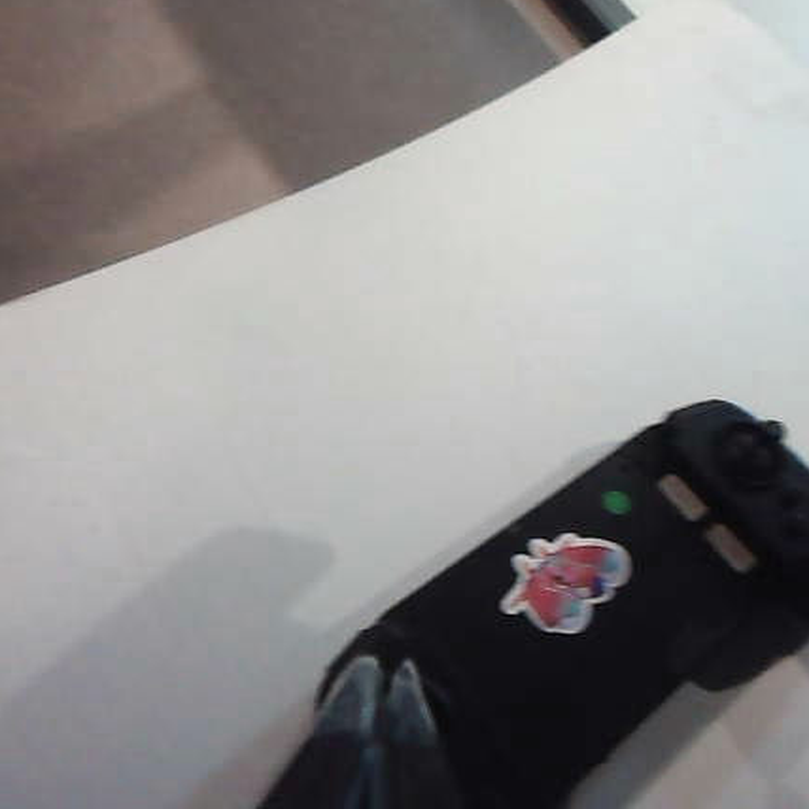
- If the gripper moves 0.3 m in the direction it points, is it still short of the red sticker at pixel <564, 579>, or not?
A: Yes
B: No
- B: No
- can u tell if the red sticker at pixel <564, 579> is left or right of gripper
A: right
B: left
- A: right
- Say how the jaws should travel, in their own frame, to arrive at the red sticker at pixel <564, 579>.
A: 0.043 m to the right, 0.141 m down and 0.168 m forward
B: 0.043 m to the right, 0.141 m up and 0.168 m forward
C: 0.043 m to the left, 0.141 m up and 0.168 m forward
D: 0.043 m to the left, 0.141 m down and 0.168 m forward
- A: 0.043 m to the right, 0.141 m down and 0.168 m forward
